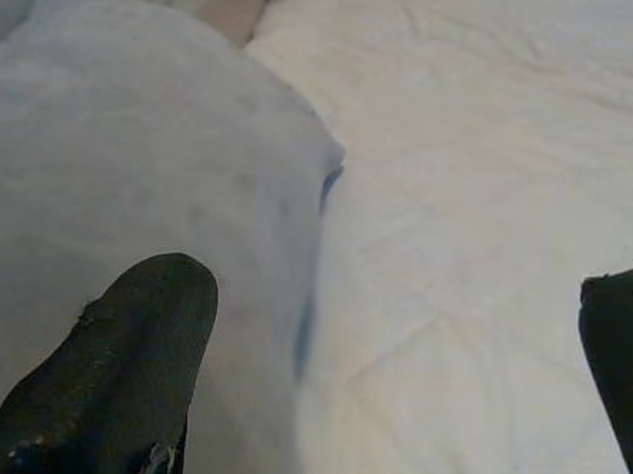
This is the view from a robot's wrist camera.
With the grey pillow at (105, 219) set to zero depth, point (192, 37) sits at sixteen centimetres.
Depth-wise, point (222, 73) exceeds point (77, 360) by thirty centimetres.
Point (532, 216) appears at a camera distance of forty-eight centimetres.
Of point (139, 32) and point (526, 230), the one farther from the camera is point (526, 230).
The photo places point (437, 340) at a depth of thirty-seven centimetres.
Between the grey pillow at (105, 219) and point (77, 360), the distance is seventeen centimetres.
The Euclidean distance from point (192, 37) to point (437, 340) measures twenty-five centimetres.
